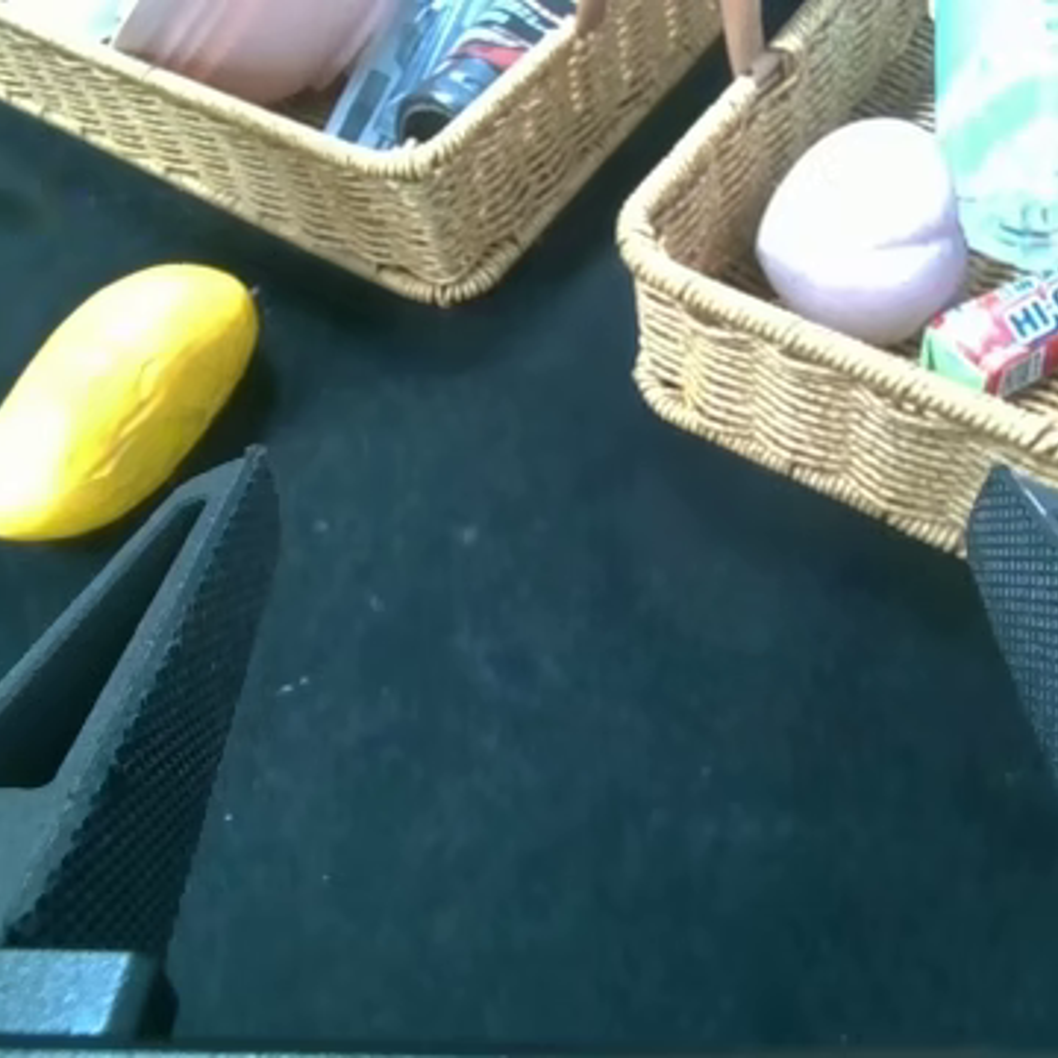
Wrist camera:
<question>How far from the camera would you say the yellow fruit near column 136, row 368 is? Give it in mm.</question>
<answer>317 mm</answer>
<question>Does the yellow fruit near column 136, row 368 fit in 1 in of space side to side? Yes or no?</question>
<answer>No</answer>
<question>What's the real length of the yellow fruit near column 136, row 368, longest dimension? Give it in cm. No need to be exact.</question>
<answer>11 cm</answer>
